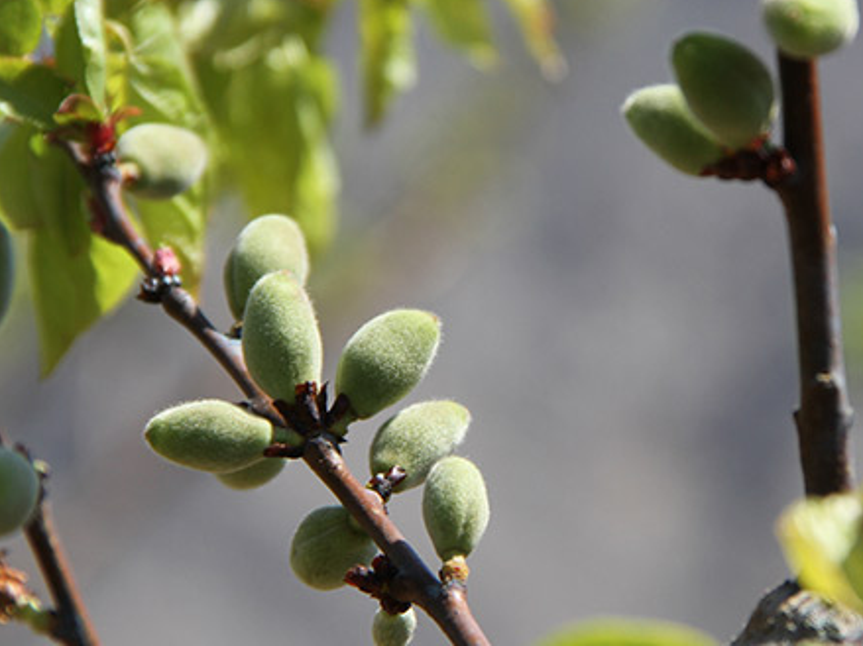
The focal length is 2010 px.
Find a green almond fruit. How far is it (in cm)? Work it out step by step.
Pixel: (209, 434)
Edge pixels: (142, 432), (272, 440)
Size in pixels = √((272 - 142)² + (440 - 432)²) = 130 px
Real size ≈ 1.9 cm
Depth = focal length · real size / size in pixels = 2010 · 1.9 / 130 = 29.4 cm
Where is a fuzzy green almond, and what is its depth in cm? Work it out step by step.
Pixel: (282, 336)
Edge pixels: (276, 273), (287, 401)
Size in pixels = √((287 - 276)² + (401 - 273)²) = 128 px
Real size ≈ 2.0 cm
Depth = focal length · real size / size in pixels = 2010 · 2.0 / 128 = 31.4 cm
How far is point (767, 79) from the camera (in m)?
0.302
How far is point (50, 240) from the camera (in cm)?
37.9
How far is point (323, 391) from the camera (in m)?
0.315
